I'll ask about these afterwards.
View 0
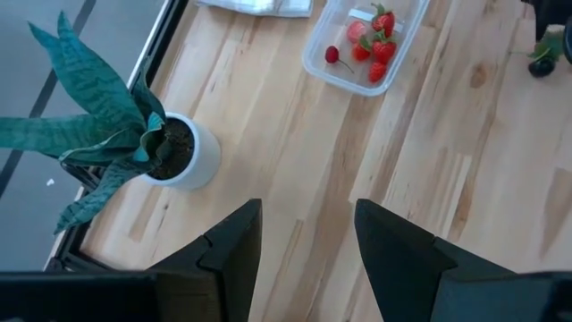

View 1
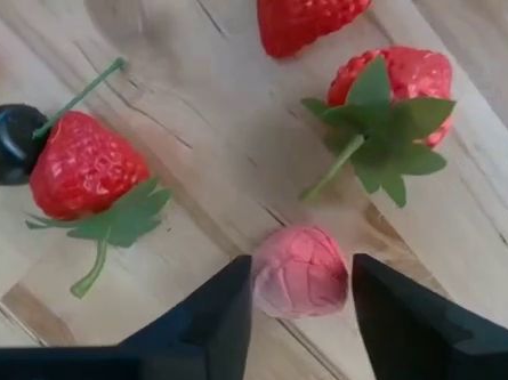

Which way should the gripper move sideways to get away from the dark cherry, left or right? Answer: right
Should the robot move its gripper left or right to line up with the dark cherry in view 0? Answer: right
